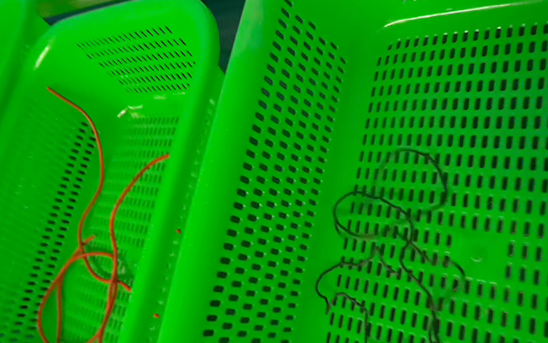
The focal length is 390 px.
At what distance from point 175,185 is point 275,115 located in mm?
72

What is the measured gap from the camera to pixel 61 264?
42.4 cm

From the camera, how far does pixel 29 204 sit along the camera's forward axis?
1.349 feet

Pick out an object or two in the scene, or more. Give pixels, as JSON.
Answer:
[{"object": "black cable", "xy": [401, 263]}, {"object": "red cable", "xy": [87, 263]}]

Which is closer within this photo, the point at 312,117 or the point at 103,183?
the point at 312,117

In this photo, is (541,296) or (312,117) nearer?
(541,296)

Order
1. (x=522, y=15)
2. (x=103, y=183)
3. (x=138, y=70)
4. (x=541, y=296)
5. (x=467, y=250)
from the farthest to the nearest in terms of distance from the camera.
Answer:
(x=103, y=183)
(x=138, y=70)
(x=522, y=15)
(x=467, y=250)
(x=541, y=296)

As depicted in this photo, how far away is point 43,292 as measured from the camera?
41.7 centimetres

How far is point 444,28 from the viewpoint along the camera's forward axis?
0.266 metres

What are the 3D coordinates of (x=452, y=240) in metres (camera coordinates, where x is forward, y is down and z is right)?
(0.222, 0.038, 0.107)

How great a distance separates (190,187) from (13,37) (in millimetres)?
287

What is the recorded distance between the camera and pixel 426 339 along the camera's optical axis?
0.213 m

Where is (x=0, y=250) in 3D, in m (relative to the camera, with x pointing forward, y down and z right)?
(0.392, 0.072, -0.262)

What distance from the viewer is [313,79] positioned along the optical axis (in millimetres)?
264

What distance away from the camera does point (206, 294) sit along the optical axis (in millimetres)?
207

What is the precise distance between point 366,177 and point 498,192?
0.083 metres

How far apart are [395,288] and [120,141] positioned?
334mm

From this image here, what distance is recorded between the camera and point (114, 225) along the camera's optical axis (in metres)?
0.393
